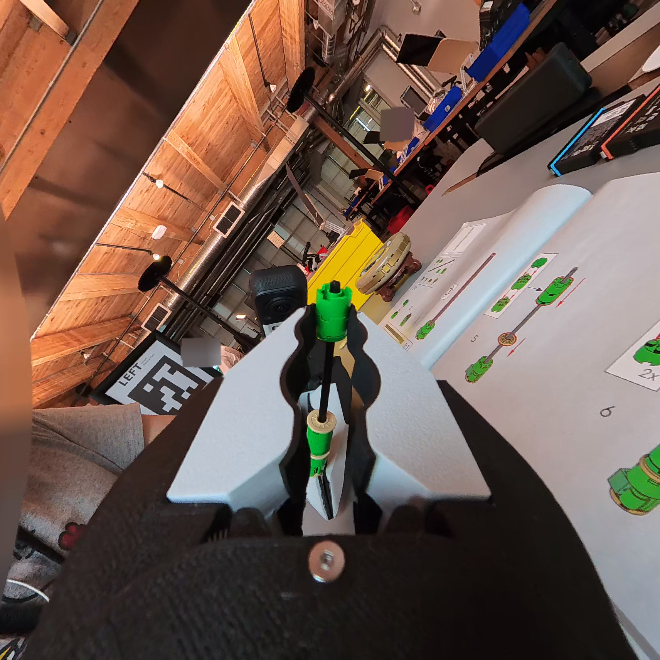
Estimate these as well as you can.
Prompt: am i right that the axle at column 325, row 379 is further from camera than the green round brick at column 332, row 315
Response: yes

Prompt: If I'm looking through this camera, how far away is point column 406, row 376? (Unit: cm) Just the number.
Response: 9.5

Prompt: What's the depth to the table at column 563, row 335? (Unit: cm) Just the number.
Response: 15.3

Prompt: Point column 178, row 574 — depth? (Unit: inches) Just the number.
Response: 1.8

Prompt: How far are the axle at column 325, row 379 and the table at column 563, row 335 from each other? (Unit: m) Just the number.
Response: 0.120

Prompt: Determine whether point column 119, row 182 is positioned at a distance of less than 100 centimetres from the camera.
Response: no

